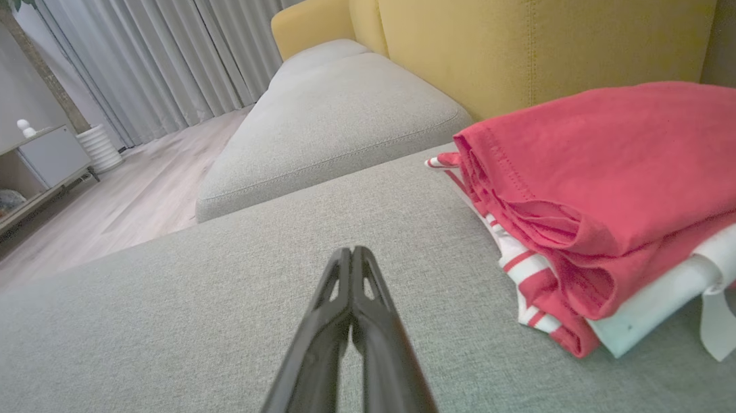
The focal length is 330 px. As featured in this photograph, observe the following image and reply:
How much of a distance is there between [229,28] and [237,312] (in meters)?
3.635

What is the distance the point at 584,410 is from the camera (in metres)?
0.132

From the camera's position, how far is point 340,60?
1408mm

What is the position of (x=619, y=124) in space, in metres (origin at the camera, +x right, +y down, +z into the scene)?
(0.139, -0.045, 0.192)

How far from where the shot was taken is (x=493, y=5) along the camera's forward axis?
1.703ft

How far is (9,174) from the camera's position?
2008 mm

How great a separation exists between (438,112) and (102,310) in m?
0.560

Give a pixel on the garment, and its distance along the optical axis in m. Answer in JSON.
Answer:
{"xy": [619, 191], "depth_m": 0.168}

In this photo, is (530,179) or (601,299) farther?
(530,179)

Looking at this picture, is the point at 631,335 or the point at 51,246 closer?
the point at 631,335

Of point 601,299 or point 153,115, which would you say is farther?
point 153,115

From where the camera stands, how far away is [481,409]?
0.140 metres

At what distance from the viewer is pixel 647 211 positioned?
0.153 m

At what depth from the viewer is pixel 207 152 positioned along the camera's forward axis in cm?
230.1

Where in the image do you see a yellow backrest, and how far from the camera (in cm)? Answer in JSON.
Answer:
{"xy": [523, 30], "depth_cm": 49.0}

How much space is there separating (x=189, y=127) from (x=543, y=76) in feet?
12.236

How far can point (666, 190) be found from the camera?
0.158 meters

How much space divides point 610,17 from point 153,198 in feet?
6.685

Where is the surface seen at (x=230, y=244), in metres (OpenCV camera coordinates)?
(-0.135, 0.037, 0.318)
